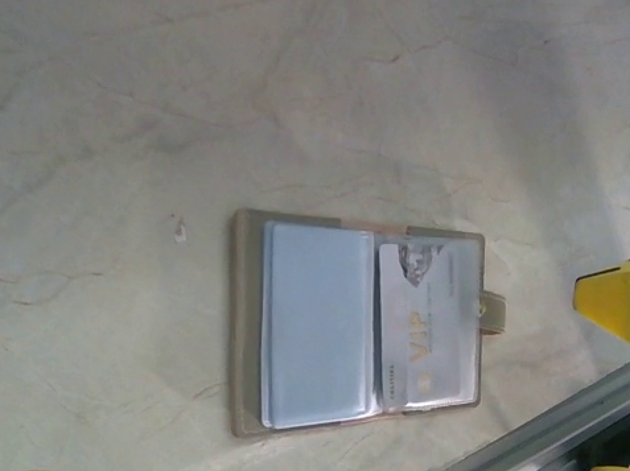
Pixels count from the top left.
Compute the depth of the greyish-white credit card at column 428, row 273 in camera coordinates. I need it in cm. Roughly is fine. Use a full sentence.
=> The image puts the greyish-white credit card at column 428, row 273 at a depth of 28 cm.
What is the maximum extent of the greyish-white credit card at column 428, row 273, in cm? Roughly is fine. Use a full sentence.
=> Judging from the image, the greyish-white credit card at column 428, row 273 is about 9 cm long.
